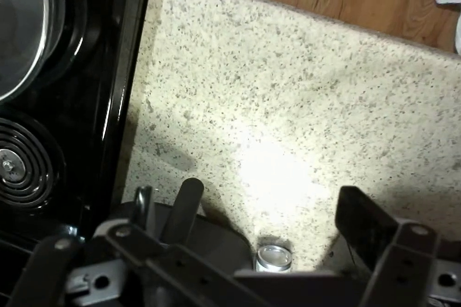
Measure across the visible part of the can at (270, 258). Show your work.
Physical size ≈ 5.5 cm
Endpoints: (256, 257), (292, 260)
Size in the image = sqrt((292 - 256)^2 + (260 - 257)^2) = 36 px
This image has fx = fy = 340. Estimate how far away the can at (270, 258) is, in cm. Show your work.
Distance from the camera = focal length * physical size / size in the image = 340 * 5.5 / 36 = 51.9 cm
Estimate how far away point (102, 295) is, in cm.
11.5
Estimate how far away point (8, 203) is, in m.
0.56
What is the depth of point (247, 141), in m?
0.47
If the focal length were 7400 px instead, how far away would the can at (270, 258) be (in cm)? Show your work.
Distance from the camera = focal length * physical size / size in the image = 7400 * 5.5 / 36 = 1130.6 cm
